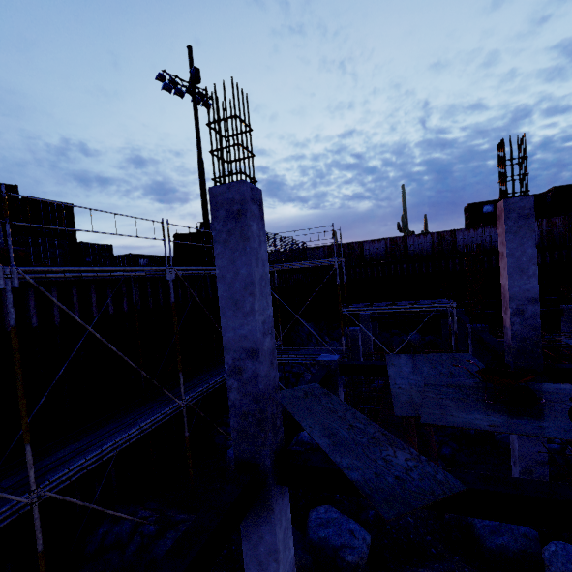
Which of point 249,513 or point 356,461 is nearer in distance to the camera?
point 356,461

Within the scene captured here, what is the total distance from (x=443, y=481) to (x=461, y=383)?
346cm

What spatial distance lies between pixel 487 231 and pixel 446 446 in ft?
68.3

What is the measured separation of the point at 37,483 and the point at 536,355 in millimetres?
10946

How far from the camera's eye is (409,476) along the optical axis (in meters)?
3.96

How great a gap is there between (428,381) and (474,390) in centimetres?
94

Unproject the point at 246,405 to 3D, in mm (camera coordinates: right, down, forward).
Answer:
(-594, 1779, 4590)

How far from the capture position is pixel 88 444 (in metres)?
6.95

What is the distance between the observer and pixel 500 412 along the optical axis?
5.30m

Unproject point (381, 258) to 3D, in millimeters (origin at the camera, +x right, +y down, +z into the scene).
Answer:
(9157, -2563, 29718)

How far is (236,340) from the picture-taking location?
181 inches

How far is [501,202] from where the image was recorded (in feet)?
25.1

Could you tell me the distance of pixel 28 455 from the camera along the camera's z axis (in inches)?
210

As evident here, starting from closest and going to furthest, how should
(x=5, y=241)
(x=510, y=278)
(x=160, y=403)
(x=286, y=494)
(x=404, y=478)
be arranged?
(x=404, y=478) < (x=286, y=494) < (x=510, y=278) < (x=160, y=403) < (x=5, y=241)

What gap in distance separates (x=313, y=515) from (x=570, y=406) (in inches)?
234

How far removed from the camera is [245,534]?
4.72 meters

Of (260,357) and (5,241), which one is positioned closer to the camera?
(260,357)

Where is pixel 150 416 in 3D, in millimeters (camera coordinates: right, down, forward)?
(-3628, 3502, 8221)

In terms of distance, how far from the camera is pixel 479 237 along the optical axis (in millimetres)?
26820

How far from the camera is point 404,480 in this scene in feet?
12.8

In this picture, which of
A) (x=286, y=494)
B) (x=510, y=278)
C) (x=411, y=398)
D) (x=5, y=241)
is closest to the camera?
(x=286, y=494)

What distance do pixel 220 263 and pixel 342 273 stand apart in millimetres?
24864

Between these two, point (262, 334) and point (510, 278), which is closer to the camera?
point (262, 334)
